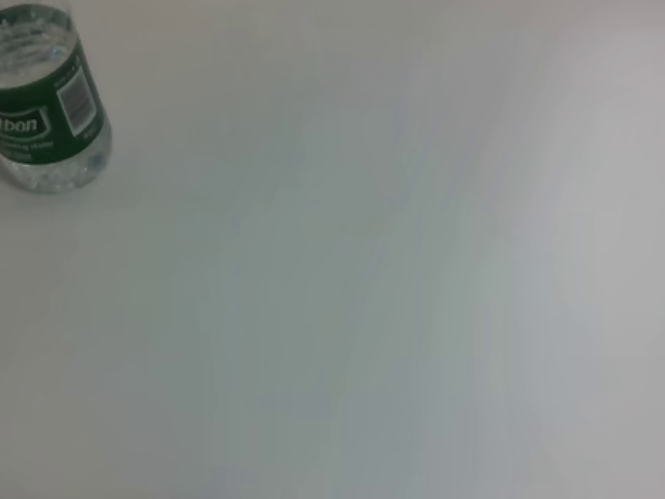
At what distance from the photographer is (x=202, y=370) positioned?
37.4 centimetres

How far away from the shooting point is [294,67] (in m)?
0.506

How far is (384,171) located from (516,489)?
0.180m

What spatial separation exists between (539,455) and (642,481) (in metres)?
0.040

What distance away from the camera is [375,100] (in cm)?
48.5

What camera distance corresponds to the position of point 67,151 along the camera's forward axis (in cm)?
43.5

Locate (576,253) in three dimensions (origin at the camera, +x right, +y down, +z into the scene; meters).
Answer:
(0.115, 0.002, 0.410)

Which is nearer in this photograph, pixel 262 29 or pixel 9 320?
pixel 9 320

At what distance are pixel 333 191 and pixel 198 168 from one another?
75 mm

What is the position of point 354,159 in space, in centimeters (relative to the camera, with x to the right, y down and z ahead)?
(1.2, -4.7, 45.5)

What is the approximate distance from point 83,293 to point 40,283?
2.3cm

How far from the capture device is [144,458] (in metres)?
0.347

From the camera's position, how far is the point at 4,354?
1.265 feet

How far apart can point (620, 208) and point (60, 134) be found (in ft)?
0.912

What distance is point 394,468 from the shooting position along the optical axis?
1.120 ft

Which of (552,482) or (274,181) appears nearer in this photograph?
(552,482)

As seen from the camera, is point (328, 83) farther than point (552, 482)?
Yes

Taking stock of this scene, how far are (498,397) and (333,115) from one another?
7.55 inches

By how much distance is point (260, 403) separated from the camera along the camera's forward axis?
14.23 inches

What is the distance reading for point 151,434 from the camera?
355 millimetres

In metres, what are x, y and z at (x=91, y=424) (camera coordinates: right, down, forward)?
(-0.103, 0.074, 0.360)
